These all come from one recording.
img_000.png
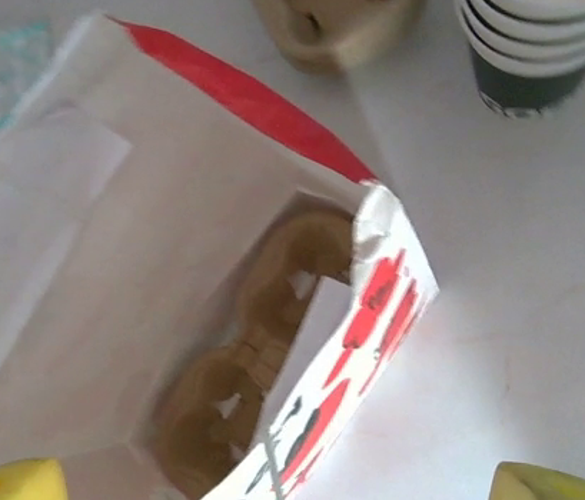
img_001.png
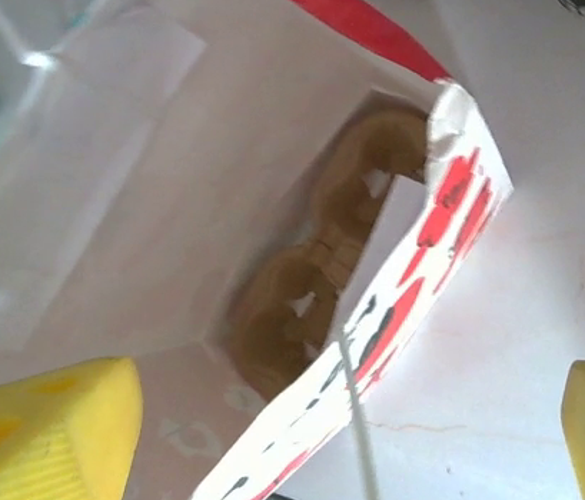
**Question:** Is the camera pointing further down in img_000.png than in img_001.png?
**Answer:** no

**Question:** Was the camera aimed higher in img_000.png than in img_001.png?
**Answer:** yes

